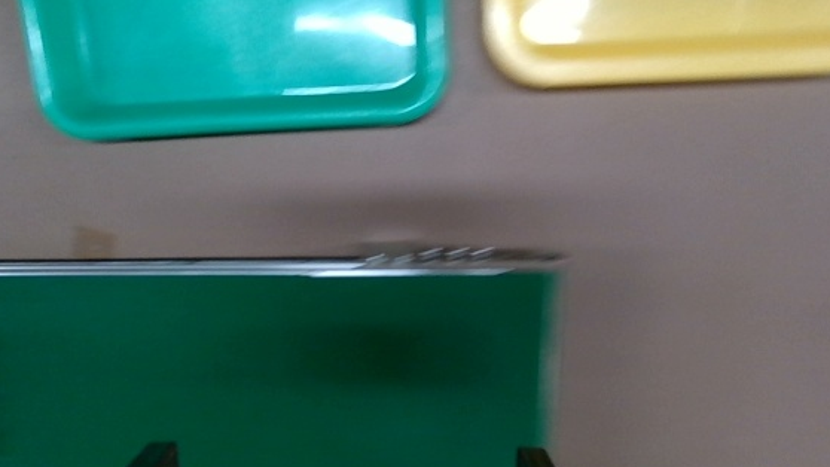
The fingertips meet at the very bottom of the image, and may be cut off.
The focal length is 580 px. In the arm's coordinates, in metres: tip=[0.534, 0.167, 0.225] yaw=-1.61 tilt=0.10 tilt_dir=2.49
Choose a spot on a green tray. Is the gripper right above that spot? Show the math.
Green tray: pixel (223, 26)
Going straight down, the gripper lands at: (385, 300)
Error right in the picture ≈ -0.103 m
Error up in the picture ≈ 0.160 m
Picture right, in the arm's axes = (cos(yaw), sin(yaw)) = (cos(-1.61), sin(-1.61)) = (-0.039, -0.999)
Picture up, in the arm's axes = (-sin(yaw), cos(yaw)) = (0.999, -0.039)
Move = error right × picture right + error up × picture up = -0.103 × (-0.039, -0.999) + 0.160 × (0.999, -0.039) = (0.164, 0.097) m
Goal = tip + move = (0.534, 0.167) + (0.164, 0.097) = (0.698, 0.264) m
Distance to move = √(0.164² + 0.097²) = 0.191 m
Lined up (within 0.02 m)? 0.191 ≥ 0.02, so no
